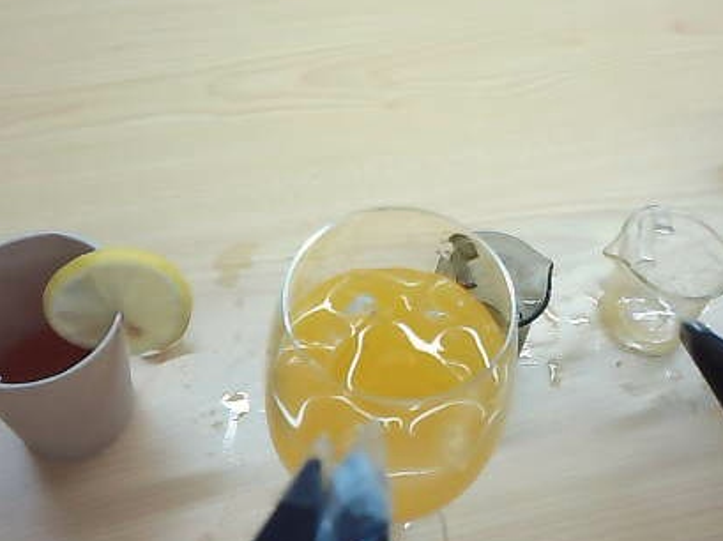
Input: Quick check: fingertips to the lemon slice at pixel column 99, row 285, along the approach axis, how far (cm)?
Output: 19.8
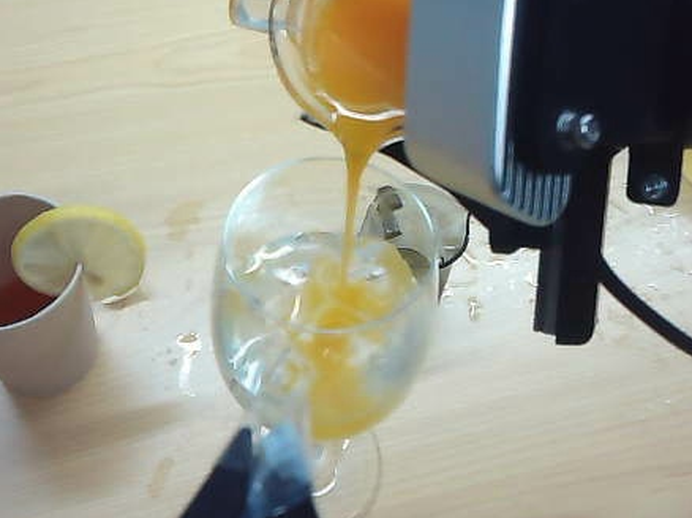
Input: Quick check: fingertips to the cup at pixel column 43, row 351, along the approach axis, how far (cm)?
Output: 18.9
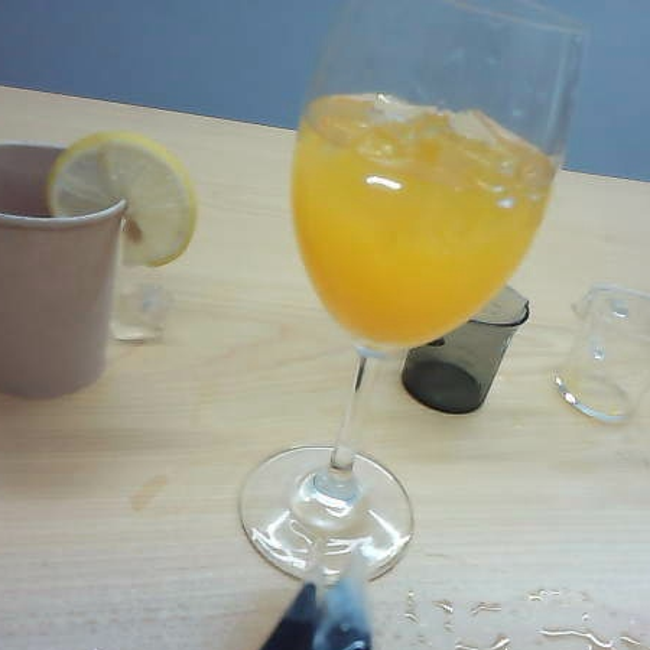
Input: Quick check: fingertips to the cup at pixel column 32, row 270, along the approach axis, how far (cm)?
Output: 16.9
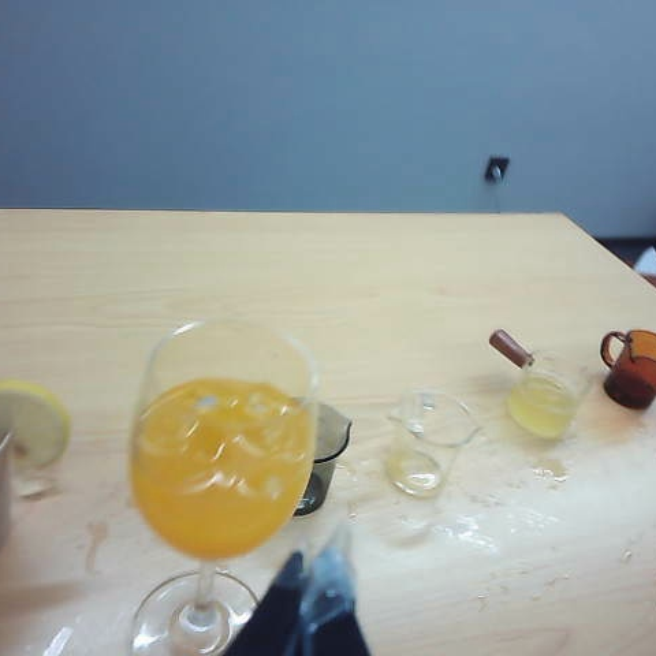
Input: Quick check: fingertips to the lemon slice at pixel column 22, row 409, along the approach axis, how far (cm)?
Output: 19.9
